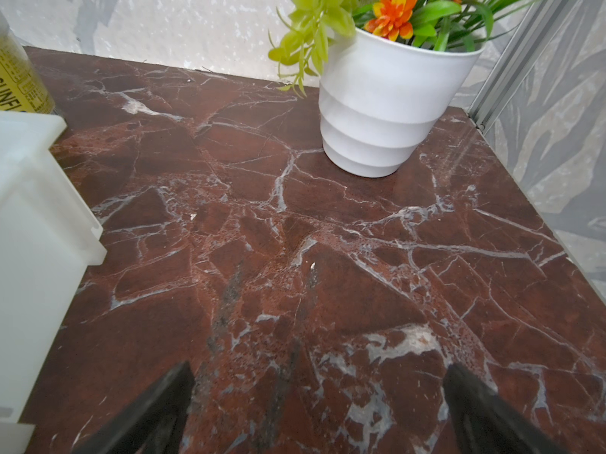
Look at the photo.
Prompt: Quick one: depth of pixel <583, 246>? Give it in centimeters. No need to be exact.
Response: 28 cm

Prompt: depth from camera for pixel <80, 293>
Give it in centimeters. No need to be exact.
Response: 16 cm

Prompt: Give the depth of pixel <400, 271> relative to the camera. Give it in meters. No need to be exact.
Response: 0.20 m

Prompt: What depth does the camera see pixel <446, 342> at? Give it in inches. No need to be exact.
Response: 7 in

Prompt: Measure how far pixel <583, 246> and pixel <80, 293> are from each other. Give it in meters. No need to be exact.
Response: 0.48 m

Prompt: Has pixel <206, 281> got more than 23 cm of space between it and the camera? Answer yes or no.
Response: no

